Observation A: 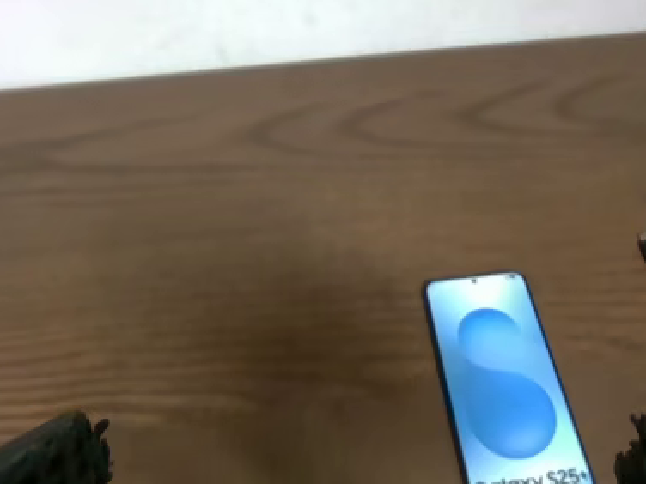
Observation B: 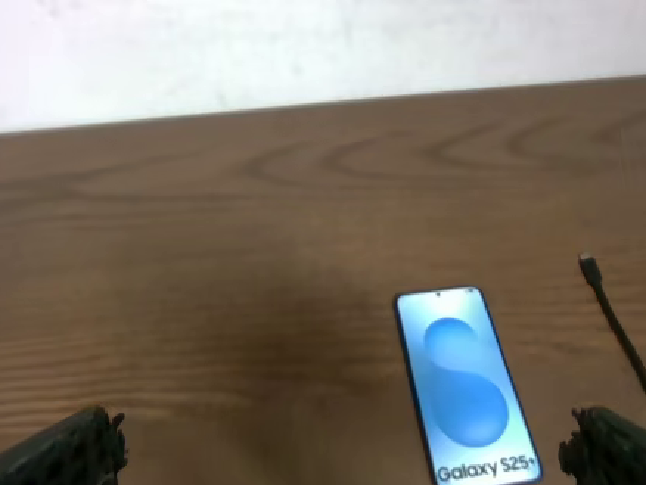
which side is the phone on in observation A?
right
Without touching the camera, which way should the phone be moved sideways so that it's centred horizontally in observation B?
left
